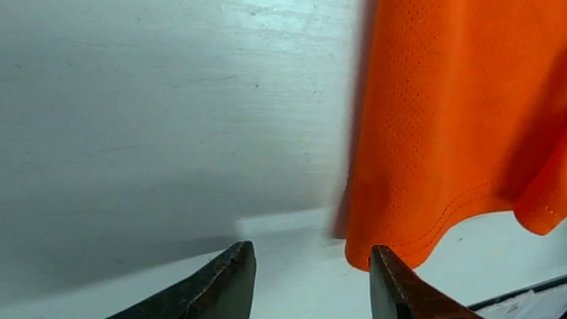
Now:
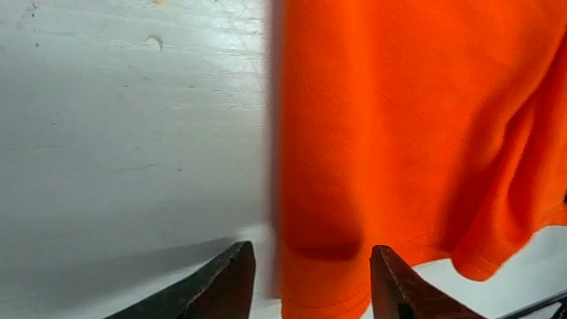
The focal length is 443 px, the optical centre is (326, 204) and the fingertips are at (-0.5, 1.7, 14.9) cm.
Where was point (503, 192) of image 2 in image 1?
out of view
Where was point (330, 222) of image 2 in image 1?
[407, 157]
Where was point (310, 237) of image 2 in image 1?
[387, 174]
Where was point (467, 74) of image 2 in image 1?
[558, 7]
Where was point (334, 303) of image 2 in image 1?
[402, 243]
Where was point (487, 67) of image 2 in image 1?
out of view
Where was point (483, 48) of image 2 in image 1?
out of view
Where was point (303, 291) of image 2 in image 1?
[372, 230]
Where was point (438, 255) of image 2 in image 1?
[500, 206]
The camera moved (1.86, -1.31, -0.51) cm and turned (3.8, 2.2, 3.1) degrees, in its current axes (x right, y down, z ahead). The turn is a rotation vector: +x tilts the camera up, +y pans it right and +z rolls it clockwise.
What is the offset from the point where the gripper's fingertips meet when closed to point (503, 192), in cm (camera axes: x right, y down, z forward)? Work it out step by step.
Same point in image 1: out of view, so can't triangulate
Estimated depth ≈ 19.6 cm
Right of the camera = (x − centre x) × depth ÷ focal length = (503 − 326) × 19.6 ÷ 443 = 7.8 cm
Down from the camera = (y − centre y) × depth ÷ focal length = (192 − 204) × 19.6 ÷ 443 = -0.5 cm
Offset = (right, down, depth) − fingertips = (7.8, -0.5, 19.6) − (-0.5, 1.7, 14.9) = (8.3, -2.2, 4.7) cm
Between the fingers? no
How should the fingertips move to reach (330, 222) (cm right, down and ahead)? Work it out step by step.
Same point in image 1: (407, 157)
Lens distortion: small
Corrected for the turn = (407, 157) rotated by (-3.8, -2.2, -3.1) degrees = (387, 183)
Parallax in x = 387 − 330 = 57 px
Pixels from centre = 387 − 326 = 61 px
Depth = (focal length × move right − pixels from centre × move ahead) ÷ parallax = (443 × 1.86 − 61 × (-0.51)) ÷ 57 = (823.98 − (-31.11)) ÷ 57 = 855.09 ÷ 57 = 15.0 cm
Right of the camera = (x − centre x) × depth ÷ focal length = (330 − 326) × 15.0 ÷ 443 = 0.1 cm
Down from the camera = (y − centre y) × depth ÷ focal length = (222 − 204) × 15.0 ÷ 443 = 0.6 cm
Offset = (right, down, depth) − fingertips = (0.1, 0.6, 15.0) − (-0.5, 1.7, 14.9) = (0.6, -1.1, 0.1) cm
Between the fingers? maybe
